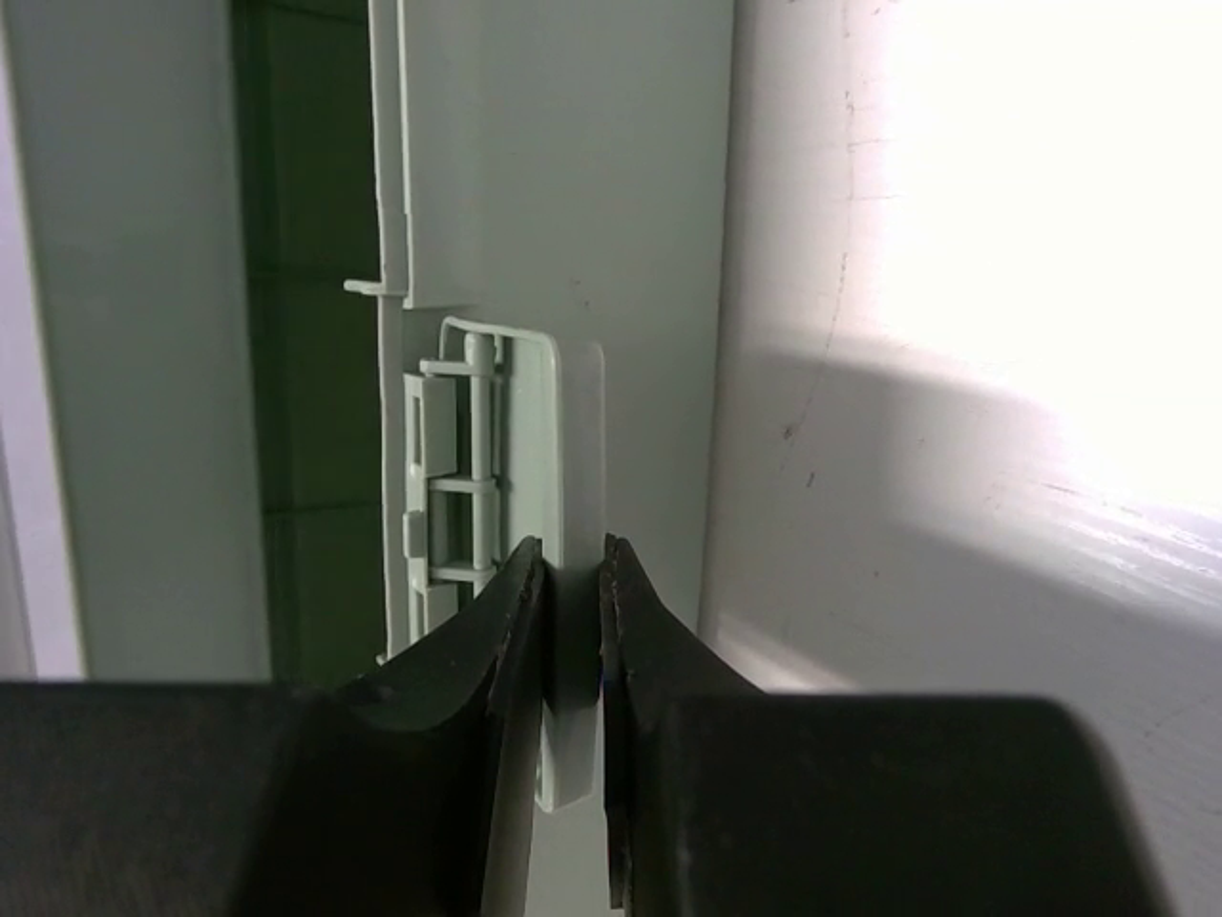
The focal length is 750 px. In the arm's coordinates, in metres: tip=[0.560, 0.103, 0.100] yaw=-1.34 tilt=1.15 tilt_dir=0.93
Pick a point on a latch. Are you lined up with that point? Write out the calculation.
Latch: pixel (501, 449)
Where the gripper would land if lowered vertically: (843, 514)
Error right in the picture ≈ -0.014 m
Error up in the picture ≈ 0.020 m
Picture right, in the arm's axes = (cos(yaw), sin(yaw)) = (cos(-1.34), sin(-1.34)) = (0.229, -0.973)
Picture up, in the arm's axes = (-sin(yaw), cos(yaw)) = (0.973, 0.229)
Move = error right · picture right + error up · picture up = -0.014 · (0.229, -0.973) + 0.020 · (0.973, 0.229) = (0.016, 0.018) m
Target = tip + move = (0.560, 0.103) + (0.016, 0.018) = (0.576, 0.121) m
Length of the move = √(0.016² + 0.018²) = 0.024 m
Lined up (within 0.02 m)? 0.024 ≥ 0.02, so no
